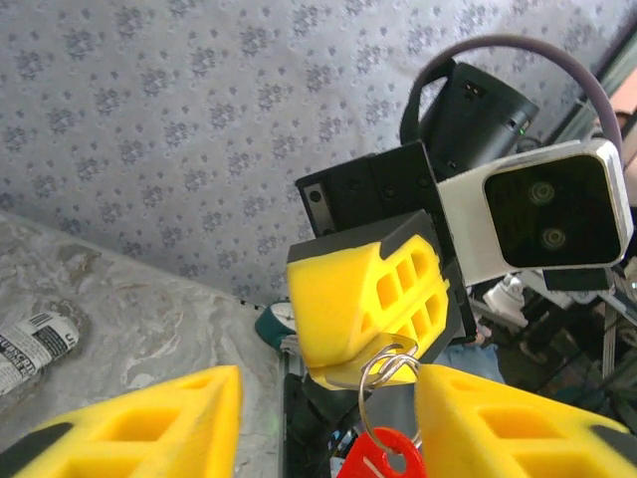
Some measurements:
How far from the camera would you say pixel (411,430) is (centimetres)? Answer: 70.0 centimeters
what is distance of the small printed roll @ (34,338) to the camera
Give it in centimetres. Answer: 45.2 centimeters
If I drew a straight line from pixel (529,191) to the small printed roll @ (34,338), how long would it be (centimetres)? Answer: 53.3 centimeters
